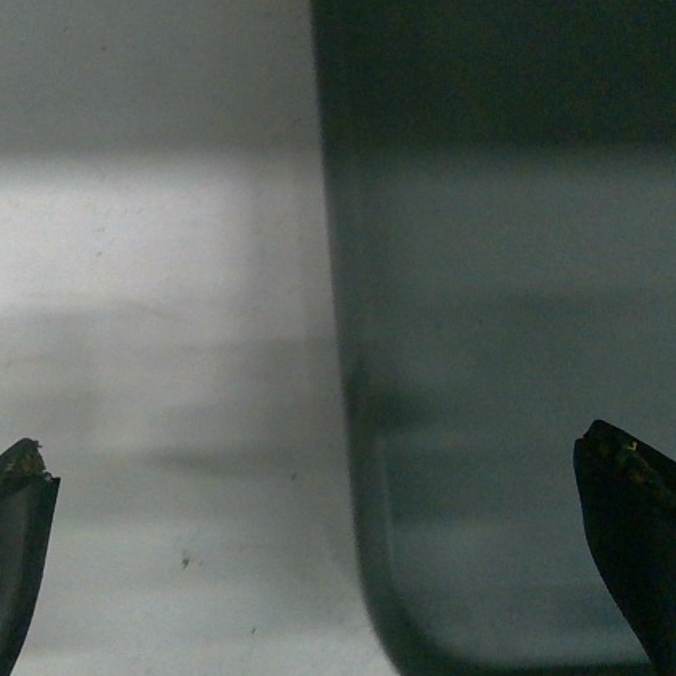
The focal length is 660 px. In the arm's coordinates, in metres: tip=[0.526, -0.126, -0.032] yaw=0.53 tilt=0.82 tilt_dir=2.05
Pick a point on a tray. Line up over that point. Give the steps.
Tray: at (353, 393)
Going straight down, the gripper lands at: (288, 471)
Offset right in the image ~ 0.014 m
Offset up in the image ~ 0.016 m
Image right, in the arm's axes = (cos(yaw), sin(yaw)) = (cos(0.53), sin(0.53)) = (0.863, 0.506)
Image up, in the arm's axes = (-sin(yaw), cos(yaw)) = (-0.506, 0.863)
Move = offset right * image right + offset up * image up = 0.014 * (0.863, 0.506) + 0.016 * (-0.506, 0.863) = (0.004, 0.021) m
Target = tip + move = (0.526, -0.126) + (0.004, 0.021) = (0.530, -0.105) m
Length of the move = sqrt(0.004**2 + 0.021**2) = 0.021 m
Lined up already (within 0.02 m)? 0.021 >= 0.02, so no
